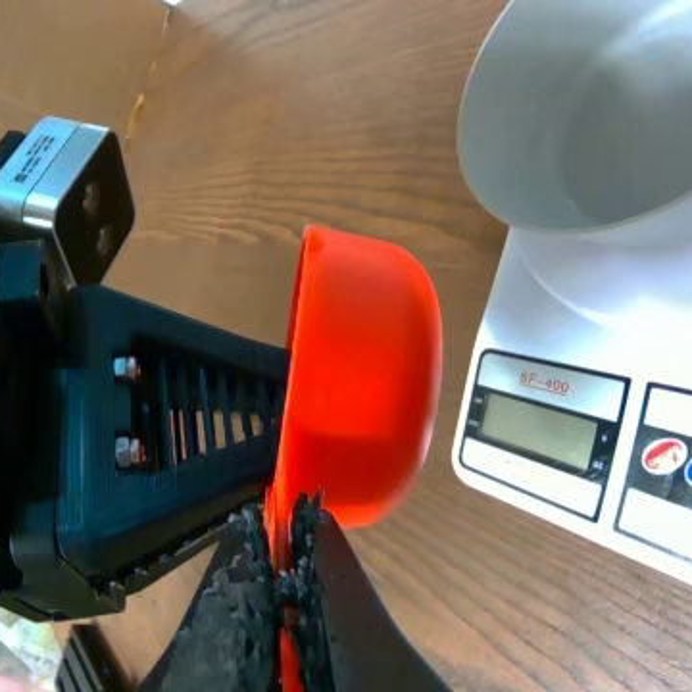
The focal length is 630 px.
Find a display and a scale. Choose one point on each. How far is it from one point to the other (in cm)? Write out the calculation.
Display: at (535, 429), depth: about 25.6 cm
Scale: at (673, 420), depth: about 21.3 cm
Gap in the image plane: about 3.1 cm
Depth gap = 25.6 - 21.3 = 4.3 cm
Straight-line distance = sqrt(gap in the image plane^2 + depth gap^2) = sqrt(3.1^2 + 4.3^2) = 5.3 cm
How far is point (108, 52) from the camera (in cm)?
87.1
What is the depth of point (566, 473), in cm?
24.3
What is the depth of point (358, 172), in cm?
43.1
